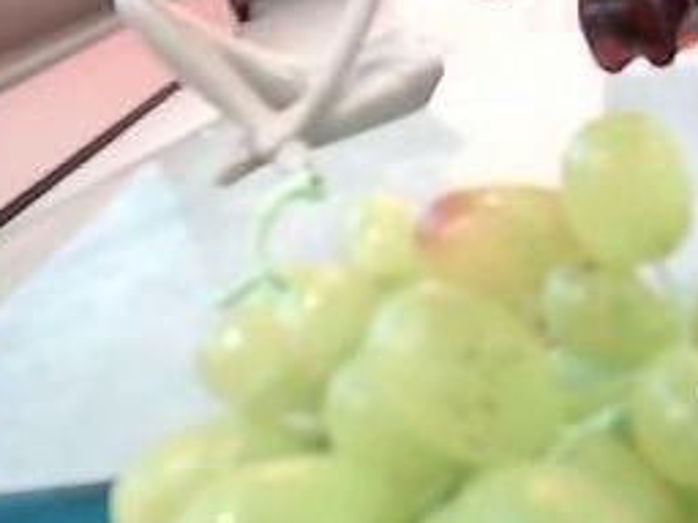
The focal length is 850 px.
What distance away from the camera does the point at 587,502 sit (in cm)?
10.8

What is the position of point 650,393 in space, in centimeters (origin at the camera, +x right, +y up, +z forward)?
(4.6, -2.1, 12.8)

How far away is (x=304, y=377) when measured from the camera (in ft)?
0.482

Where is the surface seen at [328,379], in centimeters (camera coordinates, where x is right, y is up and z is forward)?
(-0.3, -1.9, 14.5)

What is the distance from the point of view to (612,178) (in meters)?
0.151

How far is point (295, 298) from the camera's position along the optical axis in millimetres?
159

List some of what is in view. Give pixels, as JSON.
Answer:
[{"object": "grapes", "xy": [560, 502]}]

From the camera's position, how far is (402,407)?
5.37 inches

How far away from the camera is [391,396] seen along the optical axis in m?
0.137

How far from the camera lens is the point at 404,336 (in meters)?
0.137

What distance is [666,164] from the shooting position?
15.1 cm
